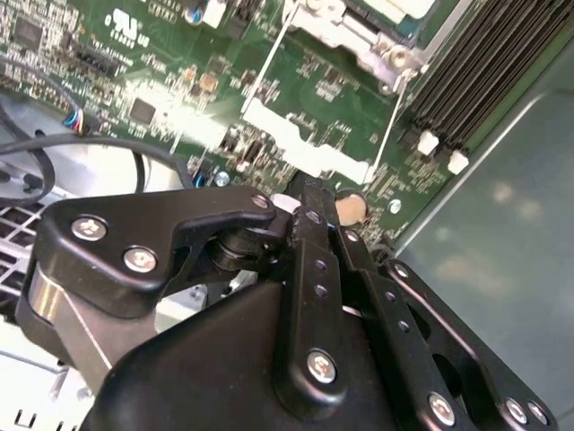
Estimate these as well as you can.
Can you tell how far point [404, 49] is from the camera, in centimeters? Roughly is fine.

It's 16 cm away.

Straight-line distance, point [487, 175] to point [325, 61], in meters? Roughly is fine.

About 0.10 m.

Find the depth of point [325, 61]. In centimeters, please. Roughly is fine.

The depth is 17 cm.

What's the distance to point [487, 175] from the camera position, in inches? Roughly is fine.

Point [487, 175] sits about 7 in away.

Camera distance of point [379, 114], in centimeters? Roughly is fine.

Roughly 18 cm.

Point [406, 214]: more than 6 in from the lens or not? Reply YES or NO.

YES.

